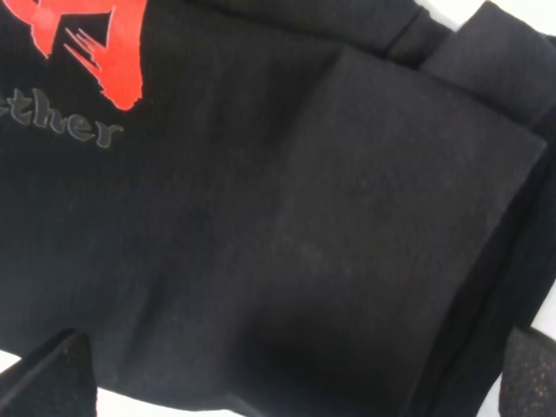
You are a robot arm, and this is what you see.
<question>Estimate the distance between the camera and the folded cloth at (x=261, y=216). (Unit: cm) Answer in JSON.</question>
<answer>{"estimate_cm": 16.3}</answer>
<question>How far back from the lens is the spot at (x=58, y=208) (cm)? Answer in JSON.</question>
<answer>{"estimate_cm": 17.6}</answer>
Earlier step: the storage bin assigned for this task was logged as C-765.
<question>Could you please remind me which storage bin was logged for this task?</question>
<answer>The storage bin logged for this task was C-765.</answer>
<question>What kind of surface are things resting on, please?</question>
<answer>A plain white surface.</answer>
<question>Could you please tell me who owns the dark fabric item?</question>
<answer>I can't tell from the photo.</answer>
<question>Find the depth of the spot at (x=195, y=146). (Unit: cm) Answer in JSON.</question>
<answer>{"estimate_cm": 16.7}</answer>
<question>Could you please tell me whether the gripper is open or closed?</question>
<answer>It looks open.</answer>
